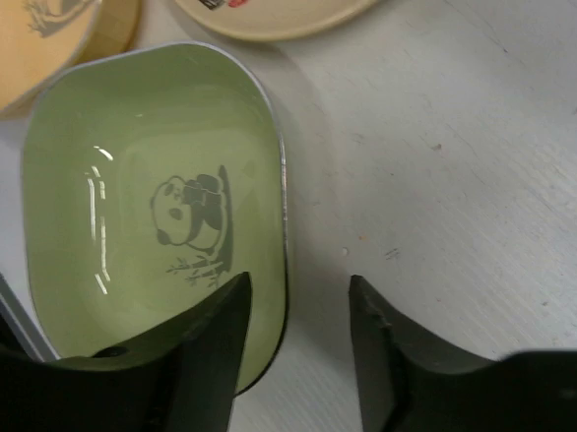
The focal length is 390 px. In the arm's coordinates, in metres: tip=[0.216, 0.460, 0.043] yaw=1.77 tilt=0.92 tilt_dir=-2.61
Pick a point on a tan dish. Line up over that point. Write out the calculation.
Tan dish: pixel (250, 20)
Spot straight below the gripper: (318, 279)
Offset right in the image ≈ -0.024 m
Offset up in the image ≈ 0.107 m
Image right, in the arm's axes = (cos(yaw), sin(yaw)) = (cos(1.77), sin(1.77)) = (-0.198, 0.980)
Image up, in the arm's axes = (-sin(yaw), cos(yaw)) = (-0.980, -0.198)
Move = offset right * image right + offset up * image up = -0.024 * (-0.198, 0.980) + 0.107 * (-0.980, -0.198) = (-0.100, -0.045) m
Goal = tip + move = (0.216, 0.460) + (-0.100, -0.045) = (0.116, 0.415) m
Length of the move = sqrt((-0.100)^2 + (-0.045)^2) = 0.110 m
Lined up before the move (within 0.02 m)? 0.110 >= 0.02, so no
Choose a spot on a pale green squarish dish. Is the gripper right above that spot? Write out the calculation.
Pale green squarish dish: pixel (154, 162)
Spot straight below the gripper: (318, 279)
Offset right in the image ≈ -0.088 m
Offset up in the image ≈ 0.054 m
Image right, in the arm's axes = (cos(yaw), sin(yaw)) = (cos(1.77), sin(1.77)) = (-0.198, 0.980)
Image up, in the arm's axes = (-sin(yaw), cos(yaw)) = (-0.980, -0.198)
Move = offset right * image right + offset up * image up = -0.088 * (-0.198, 0.980) + 0.054 * (-0.980, -0.198) = (-0.035, -0.097) m
Goal = tip + move = (0.216, 0.460) + (-0.035, -0.097) = (0.181, 0.363) m
Length of the move = sqrt((-0.035)^2 + (-0.097)^2) = 0.103 m
Lined up (within 0.02 m)? 0.103 >= 0.02, so no
